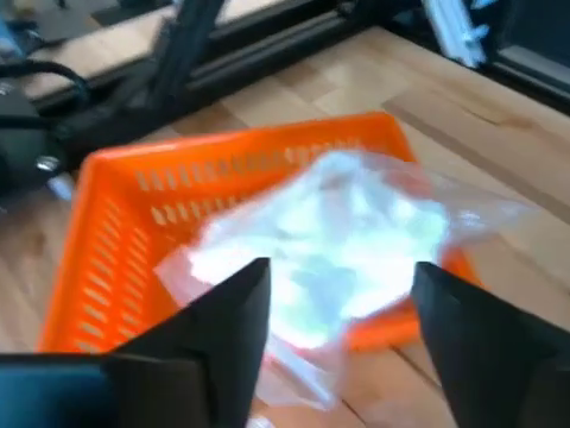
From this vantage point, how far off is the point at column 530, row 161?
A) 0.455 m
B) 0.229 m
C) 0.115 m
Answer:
B
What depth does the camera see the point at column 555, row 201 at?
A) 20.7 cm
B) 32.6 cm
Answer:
A
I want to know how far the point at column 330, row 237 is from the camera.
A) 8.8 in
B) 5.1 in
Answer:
B
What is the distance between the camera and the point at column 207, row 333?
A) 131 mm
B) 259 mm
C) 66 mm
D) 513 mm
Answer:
C
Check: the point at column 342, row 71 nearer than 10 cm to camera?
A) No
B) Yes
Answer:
A
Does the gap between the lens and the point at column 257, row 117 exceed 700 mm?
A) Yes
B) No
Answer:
B
